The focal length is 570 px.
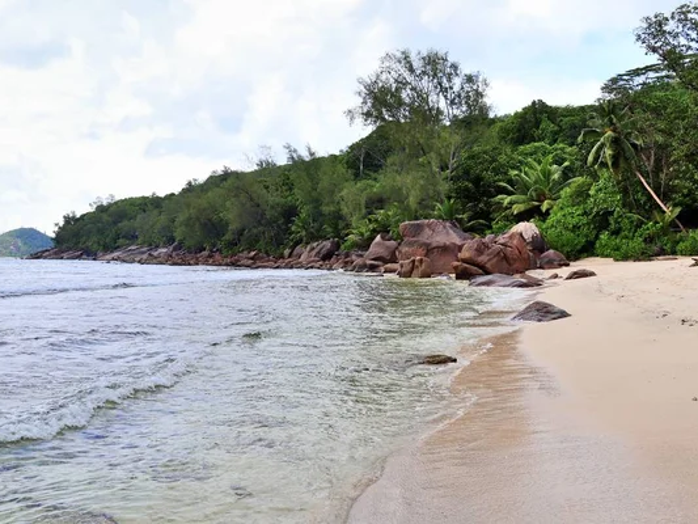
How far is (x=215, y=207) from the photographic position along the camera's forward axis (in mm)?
67271

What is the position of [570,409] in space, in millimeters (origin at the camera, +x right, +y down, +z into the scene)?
(1729, 1152, 4519)

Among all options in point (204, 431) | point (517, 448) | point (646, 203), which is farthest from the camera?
point (646, 203)

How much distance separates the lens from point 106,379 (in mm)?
6382

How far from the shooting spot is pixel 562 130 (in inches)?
2001

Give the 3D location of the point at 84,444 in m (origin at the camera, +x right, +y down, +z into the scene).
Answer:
(-1.97, 1.36, 4.24)

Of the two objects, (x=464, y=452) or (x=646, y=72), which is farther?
(x=646, y=72)

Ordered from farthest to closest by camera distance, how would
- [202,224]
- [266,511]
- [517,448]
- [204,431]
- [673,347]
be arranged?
[202,224] > [673,347] > [204,431] > [517,448] > [266,511]

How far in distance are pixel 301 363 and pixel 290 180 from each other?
178ft

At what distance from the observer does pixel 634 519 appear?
2.49 meters

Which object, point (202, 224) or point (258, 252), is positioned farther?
point (202, 224)

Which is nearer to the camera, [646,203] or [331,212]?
[646,203]

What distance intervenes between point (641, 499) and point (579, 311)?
29.1 ft

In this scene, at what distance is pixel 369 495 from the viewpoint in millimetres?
3123

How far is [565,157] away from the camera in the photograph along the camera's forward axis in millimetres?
41928

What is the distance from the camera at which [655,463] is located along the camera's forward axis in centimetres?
311

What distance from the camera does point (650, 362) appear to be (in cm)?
591

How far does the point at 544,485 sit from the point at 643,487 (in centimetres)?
46

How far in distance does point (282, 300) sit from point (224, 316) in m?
3.52

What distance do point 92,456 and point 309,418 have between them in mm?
1696

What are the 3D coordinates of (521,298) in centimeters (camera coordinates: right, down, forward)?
(456, 95, 1525)

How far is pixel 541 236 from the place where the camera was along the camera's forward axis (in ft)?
95.3

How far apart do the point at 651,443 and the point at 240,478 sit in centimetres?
247
